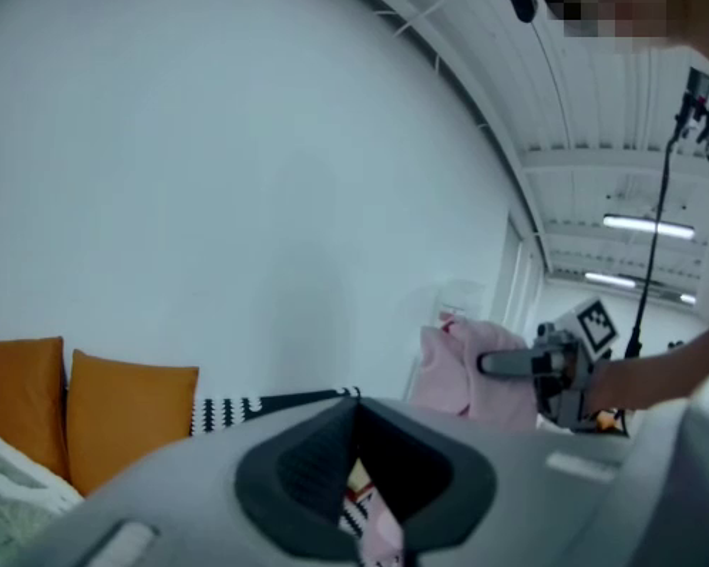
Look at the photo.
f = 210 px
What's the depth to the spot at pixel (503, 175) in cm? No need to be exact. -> 223
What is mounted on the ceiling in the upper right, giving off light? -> Long white tube lights
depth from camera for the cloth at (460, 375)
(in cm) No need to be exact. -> 23
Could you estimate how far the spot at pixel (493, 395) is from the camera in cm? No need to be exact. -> 20
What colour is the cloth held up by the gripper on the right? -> Pink
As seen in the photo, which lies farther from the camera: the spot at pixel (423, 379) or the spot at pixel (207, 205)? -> spot at pixel (207, 205)
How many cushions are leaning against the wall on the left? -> Two
